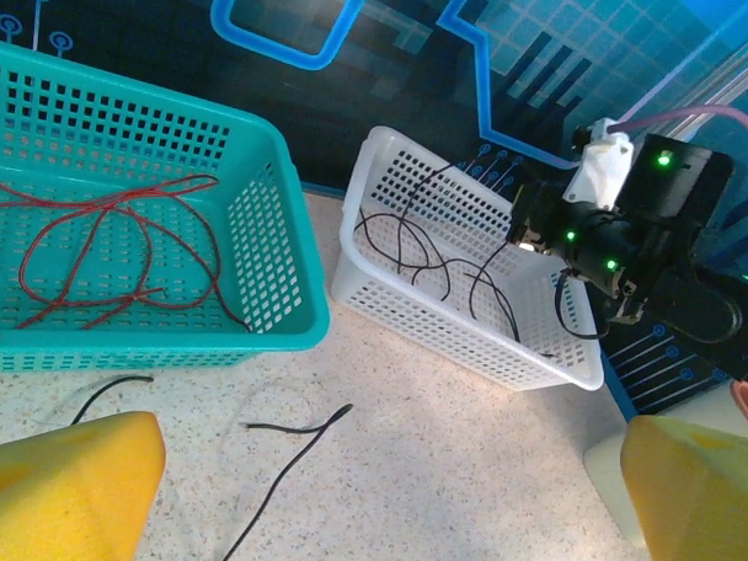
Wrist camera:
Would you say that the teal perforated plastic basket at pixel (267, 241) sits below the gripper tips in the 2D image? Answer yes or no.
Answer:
No.
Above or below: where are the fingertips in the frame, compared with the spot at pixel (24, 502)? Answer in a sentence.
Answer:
The fingertips appear above the spot at pixel (24, 502) in the frame.
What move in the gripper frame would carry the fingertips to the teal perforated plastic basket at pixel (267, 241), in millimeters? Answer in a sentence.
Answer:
The gripper should go 115 millimeters to the left, 110 millimeters down and 336 millimeters forward.
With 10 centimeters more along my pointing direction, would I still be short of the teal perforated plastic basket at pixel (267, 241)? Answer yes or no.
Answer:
Yes.
